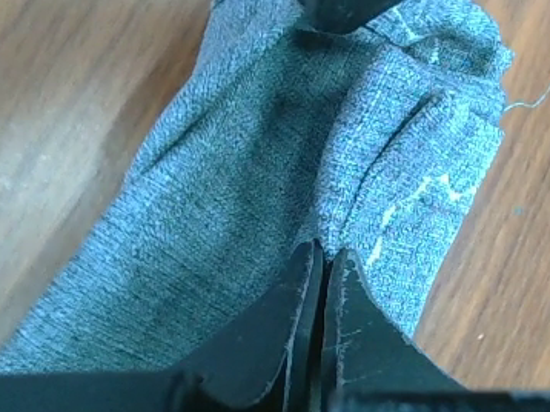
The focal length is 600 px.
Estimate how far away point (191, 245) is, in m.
0.16
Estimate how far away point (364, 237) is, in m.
0.15
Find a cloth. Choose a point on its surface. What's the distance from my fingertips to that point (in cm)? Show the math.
Where the fingertips would meet: pixel (328, 260), depth ~ 14.8 cm
Cloth: pixel (357, 140), depth ~ 14.8 cm
Forward = object depth - fingertip depth = 14.8 - 14.8 = 0.0 cm
Right of the fingertips ~ 0.7 cm
Down from the fingertips ~ -3.0 cm
Distance = sqrt(forward**2 + right**2 + down**2) = sqrt(0.0**2 + 0.7**2 + (-3.0)**2) = 3.1 cm
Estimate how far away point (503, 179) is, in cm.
21.7
